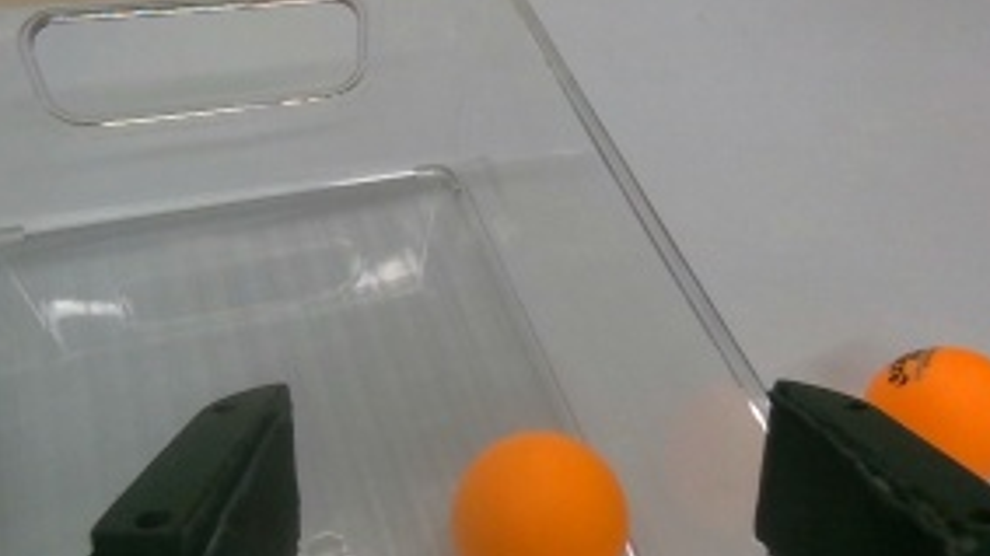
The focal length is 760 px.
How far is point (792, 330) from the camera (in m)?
0.246
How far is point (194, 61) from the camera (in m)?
0.272
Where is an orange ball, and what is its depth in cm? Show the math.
Pixel: (540, 519)
Opposite edges: (453, 521), (624, 521)
Size in the image = 624 - 453 = 171 px
Actual size ≈ 3.8 cm
Distance from the camera = focal length * actual size / size in the image = 760 * 3.8 / 171 = 16.9 cm
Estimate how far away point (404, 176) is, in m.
0.257
